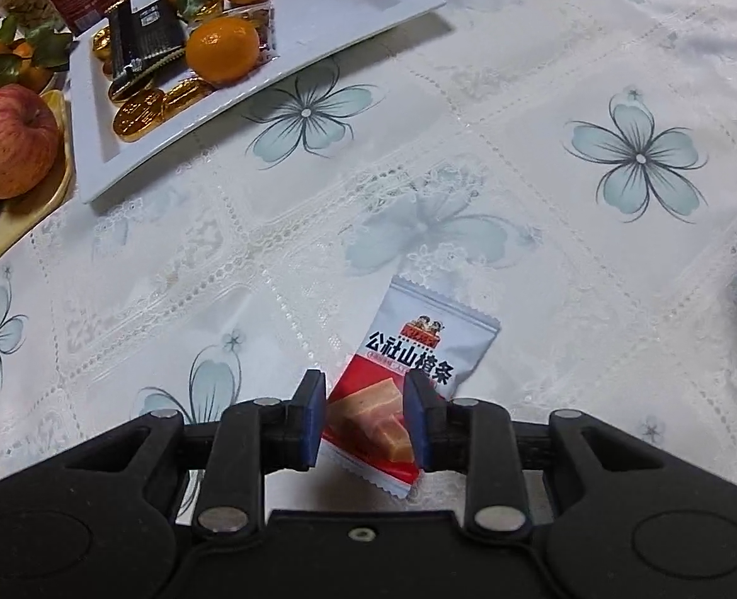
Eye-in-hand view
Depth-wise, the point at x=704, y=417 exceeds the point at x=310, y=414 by 1.7 in.
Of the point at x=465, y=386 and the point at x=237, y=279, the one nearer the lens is the point at x=465, y=386.
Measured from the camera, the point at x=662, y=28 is 9.2 in away.
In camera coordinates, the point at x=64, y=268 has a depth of 9.4 in.
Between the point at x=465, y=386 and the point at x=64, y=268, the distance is 9.2 in.
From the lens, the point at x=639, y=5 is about 9.7 in away.
